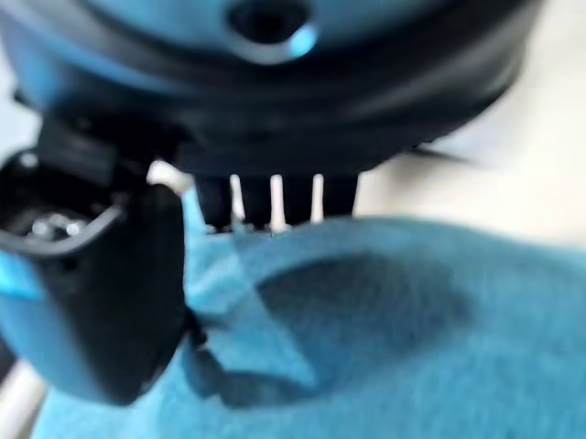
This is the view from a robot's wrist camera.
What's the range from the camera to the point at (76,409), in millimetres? 89 mm
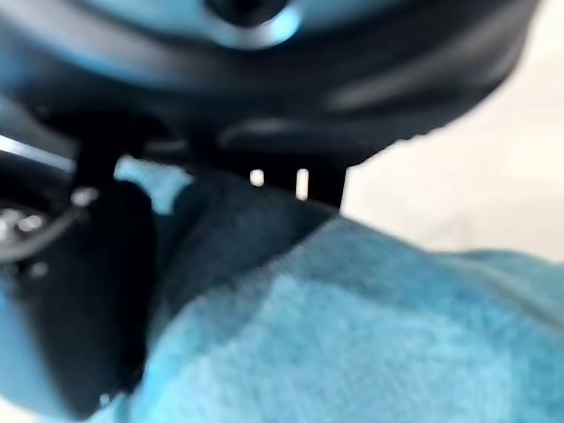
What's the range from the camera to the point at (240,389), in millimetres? 65 mm
